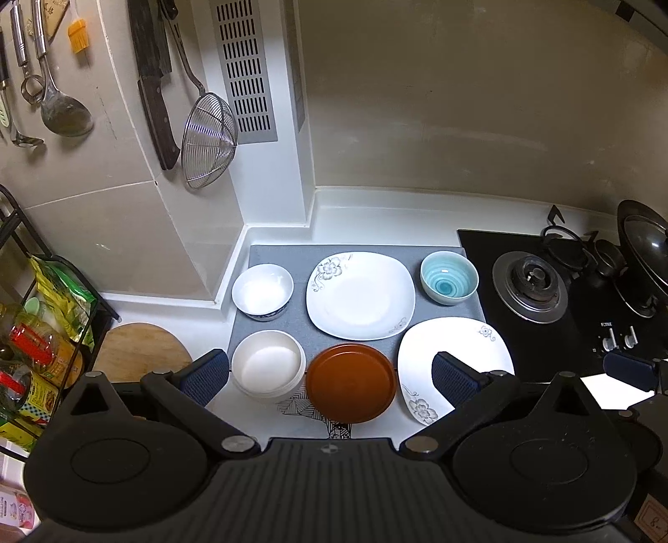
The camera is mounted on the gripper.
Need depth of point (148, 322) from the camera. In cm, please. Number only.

60.3

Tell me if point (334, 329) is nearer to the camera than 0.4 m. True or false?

False

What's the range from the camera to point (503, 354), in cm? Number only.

50.0

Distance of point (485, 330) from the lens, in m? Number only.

0.533

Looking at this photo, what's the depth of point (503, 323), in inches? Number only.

22.1

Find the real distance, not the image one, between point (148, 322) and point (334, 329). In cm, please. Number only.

41.2

